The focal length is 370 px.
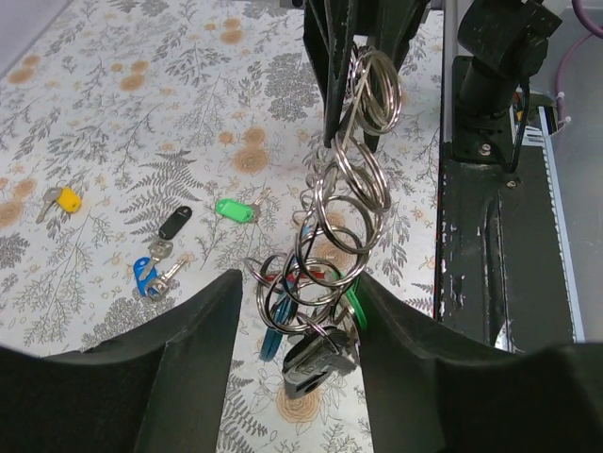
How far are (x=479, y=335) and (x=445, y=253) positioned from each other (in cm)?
8.8

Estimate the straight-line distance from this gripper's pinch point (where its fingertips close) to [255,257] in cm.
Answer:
25.6

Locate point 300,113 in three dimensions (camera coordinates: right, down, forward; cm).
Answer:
(-0.5, -16.3, 50.9)

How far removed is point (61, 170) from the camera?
0.484 meters

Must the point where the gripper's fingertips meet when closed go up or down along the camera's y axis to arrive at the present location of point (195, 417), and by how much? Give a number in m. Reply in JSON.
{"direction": "down", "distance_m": 0.026}

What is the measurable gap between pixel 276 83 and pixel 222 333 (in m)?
0.498

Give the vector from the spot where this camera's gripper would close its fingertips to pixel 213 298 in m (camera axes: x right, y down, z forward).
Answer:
(-0.023, 0.001, -0.040)

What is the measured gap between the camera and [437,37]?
1.886ft

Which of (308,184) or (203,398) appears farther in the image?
(308,184)

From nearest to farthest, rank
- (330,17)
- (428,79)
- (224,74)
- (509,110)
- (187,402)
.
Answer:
(187,402)
(330,17)
(509,110)
(428,79)
(224,74)

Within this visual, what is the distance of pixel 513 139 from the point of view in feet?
1.489

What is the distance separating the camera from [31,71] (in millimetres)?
602

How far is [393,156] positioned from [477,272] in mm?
174

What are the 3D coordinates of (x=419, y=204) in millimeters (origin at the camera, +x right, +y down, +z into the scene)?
(133, -31, 421)

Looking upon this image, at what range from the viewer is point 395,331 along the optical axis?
0.086 m

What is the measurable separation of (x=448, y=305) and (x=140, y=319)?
1.014 feet

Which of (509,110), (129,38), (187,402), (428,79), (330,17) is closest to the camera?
(187,402)

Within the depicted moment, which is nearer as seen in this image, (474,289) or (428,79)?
(474,289)

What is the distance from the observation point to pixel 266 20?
63.1cm

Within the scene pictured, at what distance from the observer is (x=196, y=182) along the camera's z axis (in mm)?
459

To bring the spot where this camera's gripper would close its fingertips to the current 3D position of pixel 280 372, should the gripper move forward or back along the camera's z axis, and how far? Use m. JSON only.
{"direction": "forward", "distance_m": 0.188}

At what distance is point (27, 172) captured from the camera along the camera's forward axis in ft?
1.599

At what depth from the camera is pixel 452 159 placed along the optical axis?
1.471 feet

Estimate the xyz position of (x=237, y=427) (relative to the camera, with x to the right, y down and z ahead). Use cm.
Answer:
(-5.7, 17.1, 31.7)

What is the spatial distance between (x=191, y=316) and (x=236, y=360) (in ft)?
0.892

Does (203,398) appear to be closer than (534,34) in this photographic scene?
Yes

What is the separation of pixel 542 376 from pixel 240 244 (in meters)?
0.383
